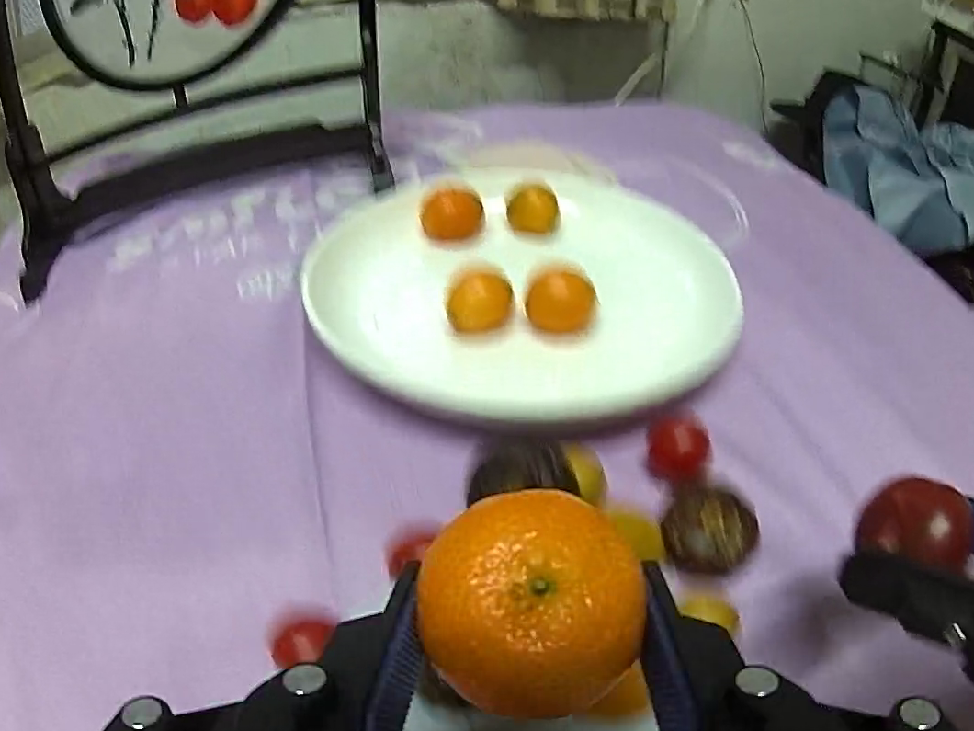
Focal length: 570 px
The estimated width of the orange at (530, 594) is 0.042m.
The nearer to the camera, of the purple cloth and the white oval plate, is the purple cloth.
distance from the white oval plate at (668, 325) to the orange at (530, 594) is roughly 0.264m
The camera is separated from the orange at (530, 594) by 0.091m.
